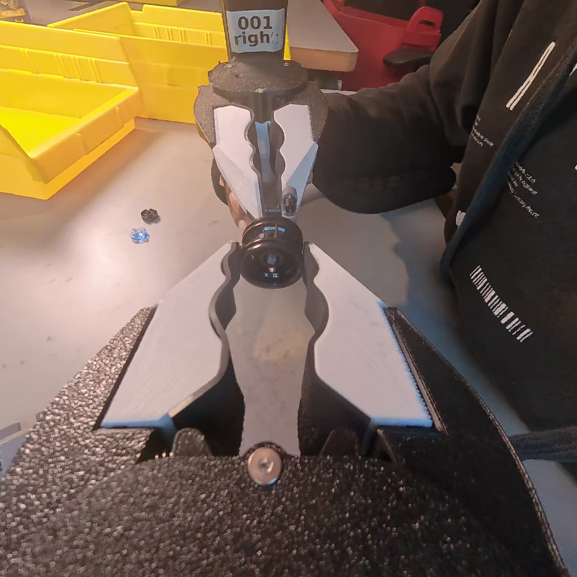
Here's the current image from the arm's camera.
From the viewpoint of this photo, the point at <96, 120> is 306 millimetres away.
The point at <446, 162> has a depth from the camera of 350 millimetres.
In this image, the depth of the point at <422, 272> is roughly 279 millimetres.
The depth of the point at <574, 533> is 166 millimetres.
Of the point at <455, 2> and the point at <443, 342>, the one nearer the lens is the point at <443, 342>.
